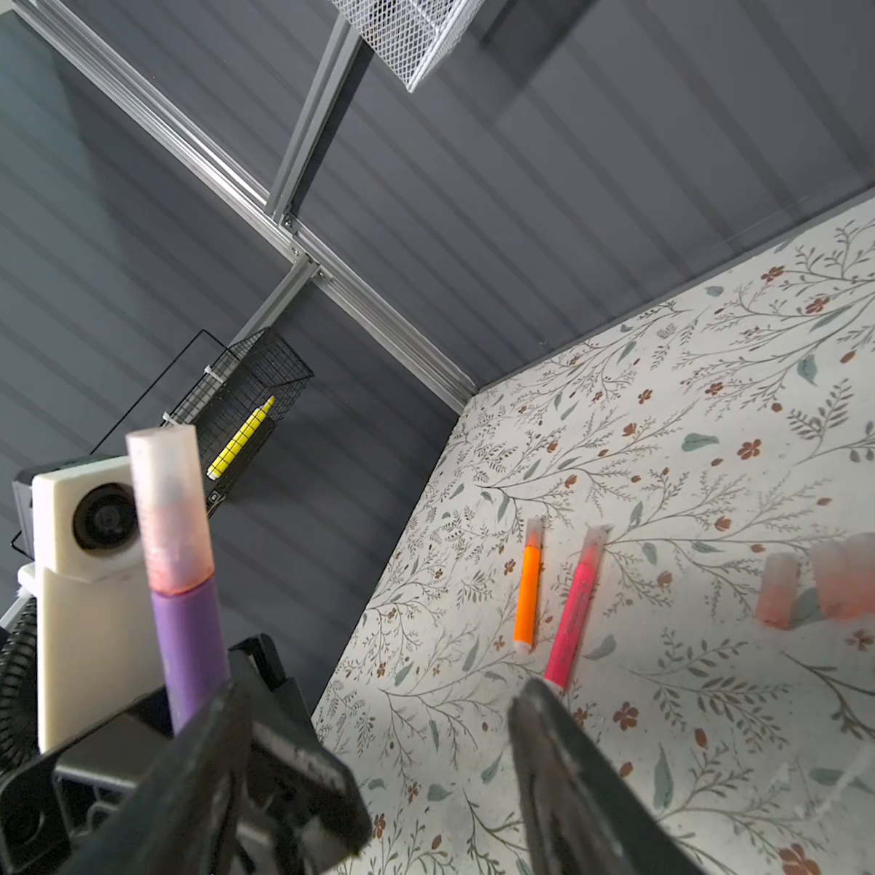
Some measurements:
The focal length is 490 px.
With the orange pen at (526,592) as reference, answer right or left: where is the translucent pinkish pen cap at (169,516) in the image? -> left
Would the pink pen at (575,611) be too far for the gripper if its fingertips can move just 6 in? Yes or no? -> yes
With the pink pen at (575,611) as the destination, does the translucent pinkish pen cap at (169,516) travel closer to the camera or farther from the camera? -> farther
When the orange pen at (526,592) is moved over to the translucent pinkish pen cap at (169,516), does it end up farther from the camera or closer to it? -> closer
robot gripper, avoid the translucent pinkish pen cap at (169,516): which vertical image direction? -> down
